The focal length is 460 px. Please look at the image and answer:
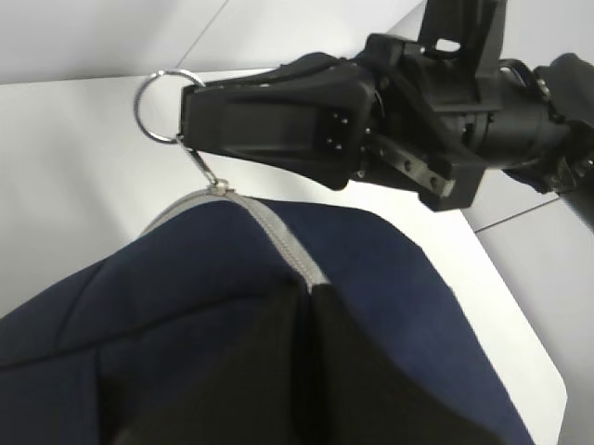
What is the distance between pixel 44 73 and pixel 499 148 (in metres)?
0.337

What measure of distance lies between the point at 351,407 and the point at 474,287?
58.0 centimetres

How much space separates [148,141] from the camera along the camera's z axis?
40.9 centimetres

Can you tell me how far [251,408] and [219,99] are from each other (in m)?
0.138

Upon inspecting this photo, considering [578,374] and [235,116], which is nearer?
[235,116]

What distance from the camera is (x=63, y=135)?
359 millimetres

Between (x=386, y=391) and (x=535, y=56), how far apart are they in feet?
2.150

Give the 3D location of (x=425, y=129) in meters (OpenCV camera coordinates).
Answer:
(0.052, -0.032, 0.186)

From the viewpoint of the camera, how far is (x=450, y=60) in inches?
8.55

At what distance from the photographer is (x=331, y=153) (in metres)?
0.200

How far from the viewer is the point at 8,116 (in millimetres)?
338

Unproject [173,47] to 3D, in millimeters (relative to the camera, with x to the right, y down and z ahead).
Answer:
(-114, -147, 423)

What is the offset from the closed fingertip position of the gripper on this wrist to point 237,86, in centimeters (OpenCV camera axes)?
(-2.6, -8.0, 6.1)

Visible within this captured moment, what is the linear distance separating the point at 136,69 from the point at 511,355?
1.788ft

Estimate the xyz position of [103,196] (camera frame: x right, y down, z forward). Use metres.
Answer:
(-0.151, -0.009, 0.358)

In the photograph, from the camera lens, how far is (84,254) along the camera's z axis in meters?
0.329

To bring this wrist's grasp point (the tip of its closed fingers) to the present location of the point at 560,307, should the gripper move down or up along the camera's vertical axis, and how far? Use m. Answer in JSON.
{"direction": "down", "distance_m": 0.106}

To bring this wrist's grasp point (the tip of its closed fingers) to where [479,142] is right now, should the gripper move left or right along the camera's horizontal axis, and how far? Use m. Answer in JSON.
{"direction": "right", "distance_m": 0.085}

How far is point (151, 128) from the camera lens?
0.418 meters

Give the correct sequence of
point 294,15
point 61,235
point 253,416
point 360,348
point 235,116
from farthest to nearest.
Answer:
point 294,15 → point 61,235 → point 235,116 → point 360,348 → point 253,416

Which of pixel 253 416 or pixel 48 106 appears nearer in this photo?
pixel 253 416

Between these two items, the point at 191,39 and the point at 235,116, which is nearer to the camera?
the point at 235,116

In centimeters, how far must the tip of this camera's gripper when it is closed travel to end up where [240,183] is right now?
33.8

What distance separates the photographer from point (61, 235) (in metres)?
0.325

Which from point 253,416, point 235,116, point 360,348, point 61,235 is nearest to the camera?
point 253,416

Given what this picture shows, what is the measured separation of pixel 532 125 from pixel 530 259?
470 mm

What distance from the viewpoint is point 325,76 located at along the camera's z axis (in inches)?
7.46
